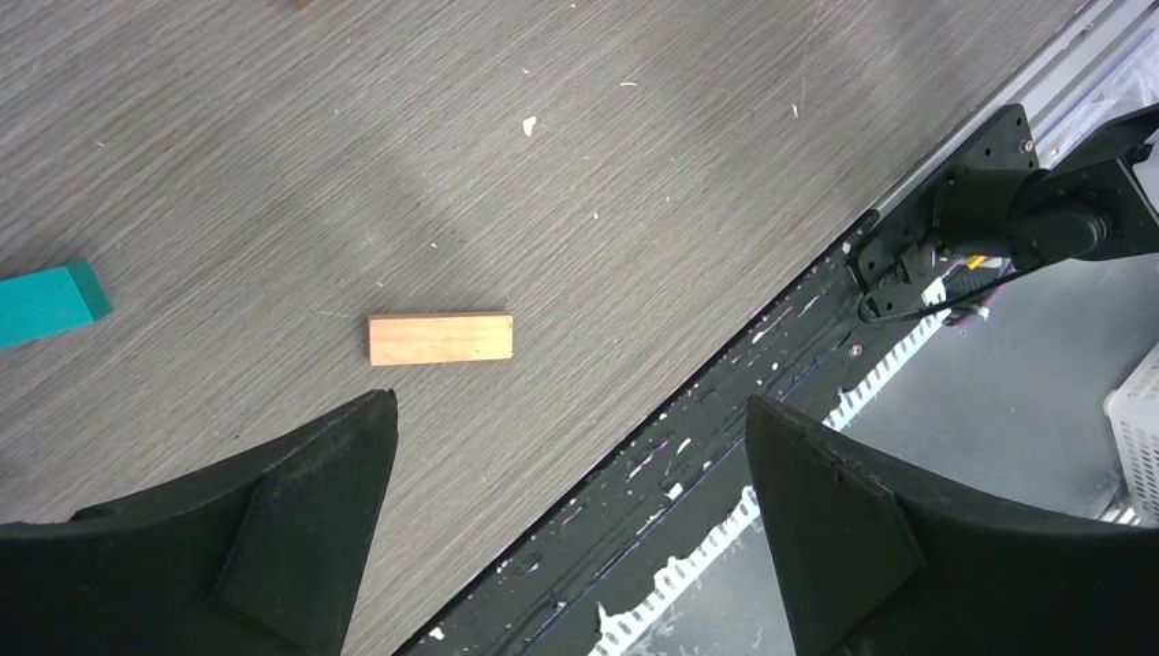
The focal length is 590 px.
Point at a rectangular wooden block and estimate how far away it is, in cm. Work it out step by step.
Pixel: (472, 335)
Endpoints: (369, 341), (512, 335)
Apparent size = √((512 - 369)² + (341 - 335)²) = 143 px
Actual size ≈ 7.4 cm
Distance from the camera = focal length × actual size / apparent size = 590 × 7.4 / 143 = 30.5 cm
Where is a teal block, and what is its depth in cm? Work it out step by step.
Pixel: (53, 301)
Endpoints: (40, 271), (57, 332)
Apparent size = √((57 - 40)² + (332 - 271)²) = 63 px
Actual size ≈ 2.4 cm
Distance from the camera = focal length × actual size / apparent size = 590 × 2.4 / 63 = 22.5 cm
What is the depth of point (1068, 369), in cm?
57.6
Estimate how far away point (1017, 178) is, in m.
0.39
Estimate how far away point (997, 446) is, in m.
0.55
